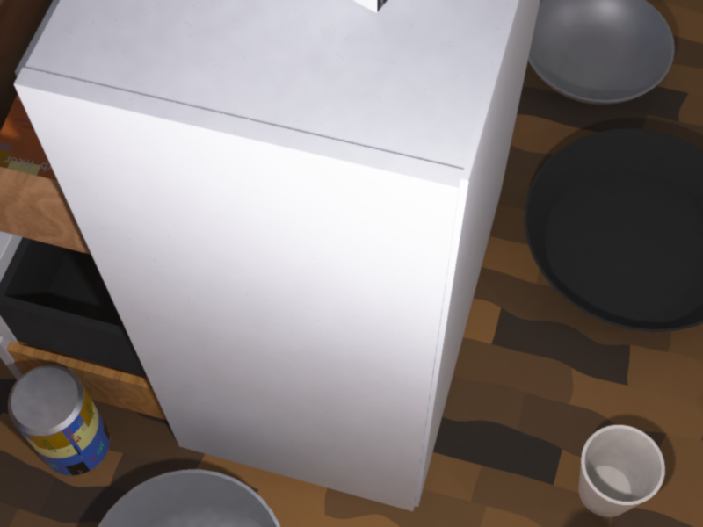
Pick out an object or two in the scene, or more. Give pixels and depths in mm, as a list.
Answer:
- can [59,420]: 950 mm
- cup [619,470]: 1044 mm

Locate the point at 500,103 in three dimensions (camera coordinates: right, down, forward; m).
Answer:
(0.090, -0.097, 0.667)

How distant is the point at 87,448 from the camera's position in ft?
3.313

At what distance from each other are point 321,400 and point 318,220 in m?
0.275

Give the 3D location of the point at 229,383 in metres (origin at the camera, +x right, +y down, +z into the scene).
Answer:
(-0.096, 0.094, 0.866)

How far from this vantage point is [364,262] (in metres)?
0.624

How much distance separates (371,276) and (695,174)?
0.656m

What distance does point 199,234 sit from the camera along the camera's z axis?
25.68 inches

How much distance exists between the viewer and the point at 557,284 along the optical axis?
1.116m

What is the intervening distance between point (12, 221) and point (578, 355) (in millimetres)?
589

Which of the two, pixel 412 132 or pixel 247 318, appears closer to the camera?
pixel 412 132

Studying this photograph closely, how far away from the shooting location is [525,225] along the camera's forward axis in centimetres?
112.5

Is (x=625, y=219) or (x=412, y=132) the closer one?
(x=412, y=132)

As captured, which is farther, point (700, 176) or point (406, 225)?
point (700, 176)

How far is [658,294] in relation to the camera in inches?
44.55

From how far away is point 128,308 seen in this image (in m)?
0.788

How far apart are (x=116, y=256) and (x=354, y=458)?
1.063ft

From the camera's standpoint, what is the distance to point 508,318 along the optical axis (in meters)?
1.125
